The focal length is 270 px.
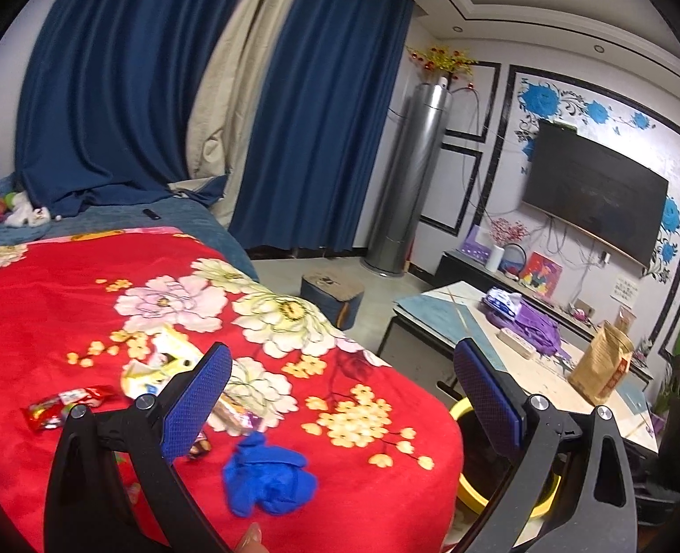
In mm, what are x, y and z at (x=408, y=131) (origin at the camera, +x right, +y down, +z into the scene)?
(597, -1265, 2099)

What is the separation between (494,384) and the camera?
0.078 m

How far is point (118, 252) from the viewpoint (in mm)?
390

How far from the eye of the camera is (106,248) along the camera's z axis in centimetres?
38.3

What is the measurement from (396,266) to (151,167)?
2114 millimetres

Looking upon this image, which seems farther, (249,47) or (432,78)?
(432,78)

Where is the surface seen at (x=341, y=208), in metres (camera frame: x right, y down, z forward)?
(0.017, -0.554, 2.201)

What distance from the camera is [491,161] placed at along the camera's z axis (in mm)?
1947

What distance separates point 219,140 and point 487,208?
208.6cm

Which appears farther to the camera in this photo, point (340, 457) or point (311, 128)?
point (311, 128)

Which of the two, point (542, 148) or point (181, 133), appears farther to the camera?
point (542, 148)

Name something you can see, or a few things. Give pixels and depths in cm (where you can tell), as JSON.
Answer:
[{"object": "crumpled blue glove", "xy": [268, 477], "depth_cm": 14.5}, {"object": "red wrapper", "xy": [69, 403]}, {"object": "red floral blanket", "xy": [95, 308]}, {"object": "torn yellow-and-white packet", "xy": [162, 366], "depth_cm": 21.7}]

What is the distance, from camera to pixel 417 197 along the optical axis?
88.12 inches

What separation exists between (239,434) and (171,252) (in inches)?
15.44

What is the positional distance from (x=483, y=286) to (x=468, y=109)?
64.81 inches

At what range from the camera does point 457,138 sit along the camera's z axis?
83.65 inches

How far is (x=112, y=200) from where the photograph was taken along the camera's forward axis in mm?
944

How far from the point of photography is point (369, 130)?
1953 millimetres
